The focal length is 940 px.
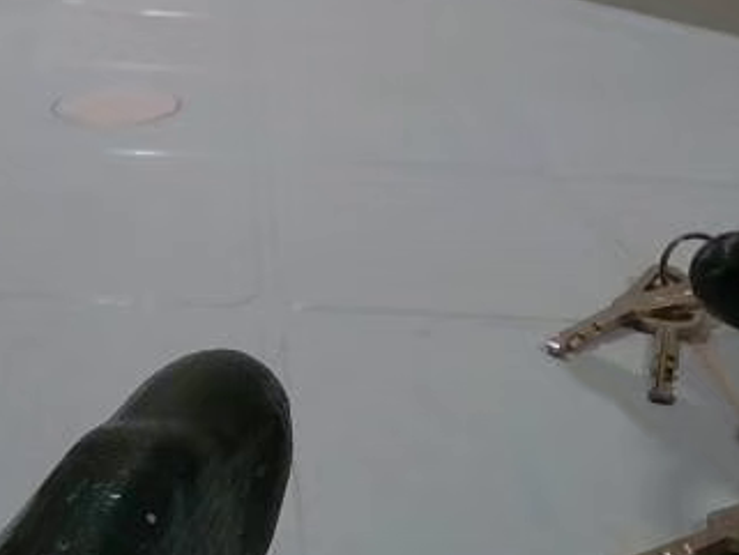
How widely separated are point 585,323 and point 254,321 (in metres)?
0.086

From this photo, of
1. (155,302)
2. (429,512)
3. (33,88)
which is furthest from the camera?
(33,88)

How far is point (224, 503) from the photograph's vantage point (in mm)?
83

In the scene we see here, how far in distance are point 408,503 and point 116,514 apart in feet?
0.404

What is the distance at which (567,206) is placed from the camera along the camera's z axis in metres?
0.319

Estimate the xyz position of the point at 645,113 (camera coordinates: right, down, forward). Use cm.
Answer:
(12.8, -7.6, 42.5)

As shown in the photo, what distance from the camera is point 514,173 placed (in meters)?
0.344

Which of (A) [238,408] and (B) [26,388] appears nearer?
(A) [238,408]

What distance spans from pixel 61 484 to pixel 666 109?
0.411m

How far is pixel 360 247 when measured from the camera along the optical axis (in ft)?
0.938

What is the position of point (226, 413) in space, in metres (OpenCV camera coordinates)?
(-0.013, 0.013, 0.090)

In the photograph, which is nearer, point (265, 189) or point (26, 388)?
point (26, 388)

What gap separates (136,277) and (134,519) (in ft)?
0.663

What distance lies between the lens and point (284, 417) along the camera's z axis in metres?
0.105

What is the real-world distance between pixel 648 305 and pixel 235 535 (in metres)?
0.188

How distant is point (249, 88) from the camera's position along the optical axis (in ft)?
1.407

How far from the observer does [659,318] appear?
249mm

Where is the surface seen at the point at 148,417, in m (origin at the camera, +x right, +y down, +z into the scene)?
(-0.018, 0.012, 0.083)

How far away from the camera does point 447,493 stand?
18.9 cm

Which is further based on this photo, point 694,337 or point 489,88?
point 489,88

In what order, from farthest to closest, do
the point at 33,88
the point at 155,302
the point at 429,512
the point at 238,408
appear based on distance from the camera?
the point at 33,88, the point at 155,302, the point at 429,512, the point at 238,408

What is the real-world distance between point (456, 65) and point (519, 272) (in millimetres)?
232

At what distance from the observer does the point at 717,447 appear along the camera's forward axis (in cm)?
20.3
